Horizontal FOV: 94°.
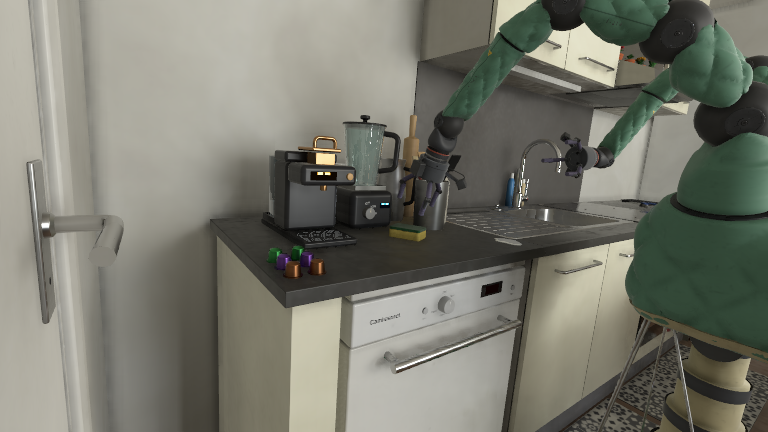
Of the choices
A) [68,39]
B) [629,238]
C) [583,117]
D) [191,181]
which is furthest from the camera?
[583,117]

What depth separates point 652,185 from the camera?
293.0cm

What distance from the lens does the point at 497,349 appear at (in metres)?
1.061

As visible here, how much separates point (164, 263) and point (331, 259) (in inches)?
24.03

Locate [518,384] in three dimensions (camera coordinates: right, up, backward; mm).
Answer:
(434, -543, -1156)

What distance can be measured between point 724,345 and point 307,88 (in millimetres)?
1264

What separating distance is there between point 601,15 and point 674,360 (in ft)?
7.767

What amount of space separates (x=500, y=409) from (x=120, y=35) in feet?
4.967

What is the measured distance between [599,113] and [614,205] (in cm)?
62.8

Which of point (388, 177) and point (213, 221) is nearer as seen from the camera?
point (213, 221)

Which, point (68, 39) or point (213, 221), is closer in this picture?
point (68, 39)

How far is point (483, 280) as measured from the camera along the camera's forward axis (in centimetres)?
95.4

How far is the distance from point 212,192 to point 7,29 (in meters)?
0.873

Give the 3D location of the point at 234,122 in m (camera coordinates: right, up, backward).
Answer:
(-0.464, 0.290, -1.113)

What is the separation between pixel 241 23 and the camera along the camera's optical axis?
3.528ft

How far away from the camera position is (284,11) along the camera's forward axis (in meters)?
1.140

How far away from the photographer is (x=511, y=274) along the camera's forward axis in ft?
3.365

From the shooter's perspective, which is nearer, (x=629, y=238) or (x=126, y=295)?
(x=126, y=295)

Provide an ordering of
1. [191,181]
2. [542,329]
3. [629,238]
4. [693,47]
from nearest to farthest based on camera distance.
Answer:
[693,47] → [191,181] → [542,329] → [629,238]

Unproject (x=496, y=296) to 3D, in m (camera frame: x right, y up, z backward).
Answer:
(0.315, -0.225, -1.002)

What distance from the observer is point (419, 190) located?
1.177 metres

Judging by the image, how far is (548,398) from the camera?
4.227 feet

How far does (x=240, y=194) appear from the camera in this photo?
116.2 cm
